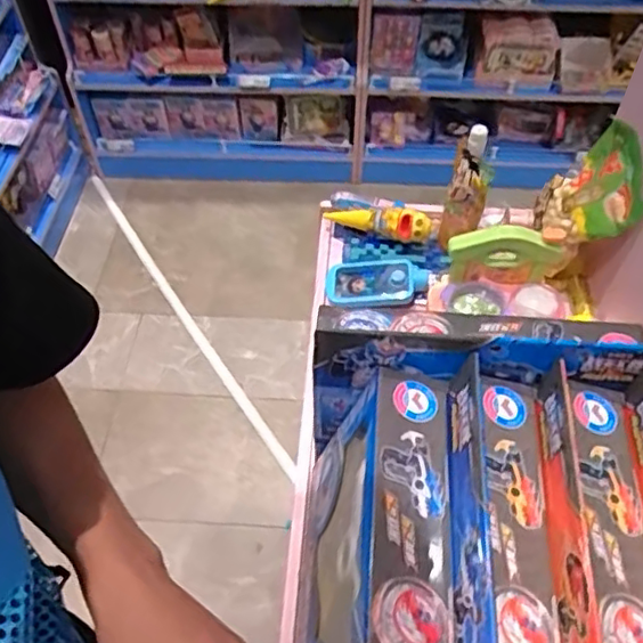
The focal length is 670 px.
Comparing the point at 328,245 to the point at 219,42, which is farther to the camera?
the point at 219,42

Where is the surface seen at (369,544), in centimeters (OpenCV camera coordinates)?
(3.2, 14.9, 44.7)

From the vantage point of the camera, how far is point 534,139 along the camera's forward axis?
7.300 feet

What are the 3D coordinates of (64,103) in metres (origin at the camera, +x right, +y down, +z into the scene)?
(-0.806, -0.685, 2.099)

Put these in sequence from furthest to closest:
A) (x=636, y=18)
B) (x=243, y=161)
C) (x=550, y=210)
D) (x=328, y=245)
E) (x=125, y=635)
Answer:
(x=243, y=161) → (x=636, y=18) → (x=328, y=245) → (x=550, y=210) → (x=125, y=635)

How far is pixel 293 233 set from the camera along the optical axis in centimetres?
212.1

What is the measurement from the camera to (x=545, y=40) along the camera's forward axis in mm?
1917

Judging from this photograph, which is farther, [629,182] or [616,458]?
[629,182]

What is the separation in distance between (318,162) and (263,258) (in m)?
0.425

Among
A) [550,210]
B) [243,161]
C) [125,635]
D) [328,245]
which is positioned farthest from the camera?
[243,161]

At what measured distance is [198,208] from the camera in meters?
2.277

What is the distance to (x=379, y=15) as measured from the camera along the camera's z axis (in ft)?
6.407

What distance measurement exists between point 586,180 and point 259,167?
1.733 metres

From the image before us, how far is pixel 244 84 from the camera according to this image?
2016mm

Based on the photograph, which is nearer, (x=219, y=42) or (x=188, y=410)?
(x=188, y=410)

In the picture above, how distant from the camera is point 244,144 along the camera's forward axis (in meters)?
2.289

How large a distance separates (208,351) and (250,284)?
0.278 metres

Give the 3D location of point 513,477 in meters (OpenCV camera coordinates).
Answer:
(0.135, 0.110, 0.472)

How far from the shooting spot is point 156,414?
1.803m

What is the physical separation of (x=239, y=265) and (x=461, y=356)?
1.643 meters

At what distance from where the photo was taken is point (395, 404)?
1.668ft

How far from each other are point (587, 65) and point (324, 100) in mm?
807

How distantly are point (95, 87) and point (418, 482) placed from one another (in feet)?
6.297
